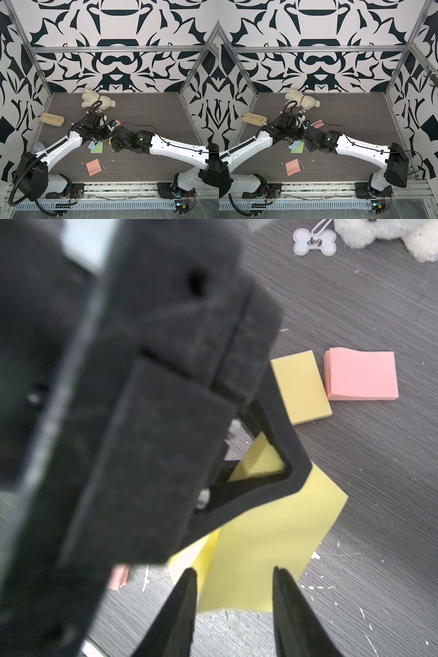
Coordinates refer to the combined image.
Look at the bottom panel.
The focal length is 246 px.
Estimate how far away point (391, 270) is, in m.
0.305
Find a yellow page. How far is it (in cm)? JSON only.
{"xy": [265, 545], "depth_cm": 12.6}
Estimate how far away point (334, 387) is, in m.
0.263
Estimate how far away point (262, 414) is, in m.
0.083
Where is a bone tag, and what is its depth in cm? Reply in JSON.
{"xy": [315, 242], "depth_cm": 31.4}
